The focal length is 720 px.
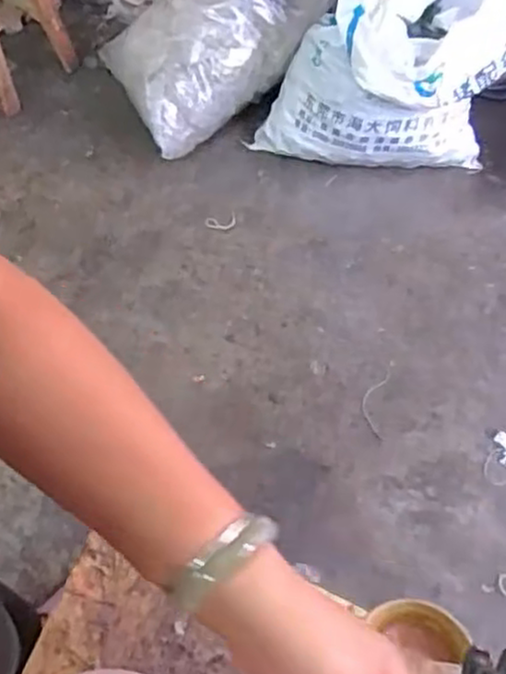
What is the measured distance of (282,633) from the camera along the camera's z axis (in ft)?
1.224

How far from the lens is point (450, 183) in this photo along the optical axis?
1.796 m

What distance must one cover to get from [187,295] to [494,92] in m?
1.057

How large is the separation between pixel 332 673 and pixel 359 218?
4.726ft

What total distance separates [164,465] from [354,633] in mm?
133

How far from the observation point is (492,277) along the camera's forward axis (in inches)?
65.26

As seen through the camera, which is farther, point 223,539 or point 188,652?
point 188,652

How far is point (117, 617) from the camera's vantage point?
0.632m

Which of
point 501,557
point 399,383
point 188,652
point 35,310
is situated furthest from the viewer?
point 399,383

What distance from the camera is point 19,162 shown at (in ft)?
6.208

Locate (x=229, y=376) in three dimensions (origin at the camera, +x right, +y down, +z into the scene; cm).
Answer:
(-4.9, 8.1, 153.0)

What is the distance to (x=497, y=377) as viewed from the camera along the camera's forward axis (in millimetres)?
1538

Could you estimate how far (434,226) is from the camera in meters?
1.722

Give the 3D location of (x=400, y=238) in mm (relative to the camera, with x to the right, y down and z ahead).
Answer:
(347, -235, 1700)

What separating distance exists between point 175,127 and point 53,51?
57.8cm

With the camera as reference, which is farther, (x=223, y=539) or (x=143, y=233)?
(x=143, y=233)

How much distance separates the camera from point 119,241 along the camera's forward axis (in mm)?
1721

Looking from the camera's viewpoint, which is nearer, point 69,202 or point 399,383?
point 399,383

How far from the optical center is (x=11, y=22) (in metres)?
2.040

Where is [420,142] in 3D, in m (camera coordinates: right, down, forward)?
(0.402, -0.468, 1.712)

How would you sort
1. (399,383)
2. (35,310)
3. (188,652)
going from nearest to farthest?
(35,310) < (188,652) < (399,383)

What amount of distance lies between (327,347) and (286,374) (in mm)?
109

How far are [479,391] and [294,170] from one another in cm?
70.1
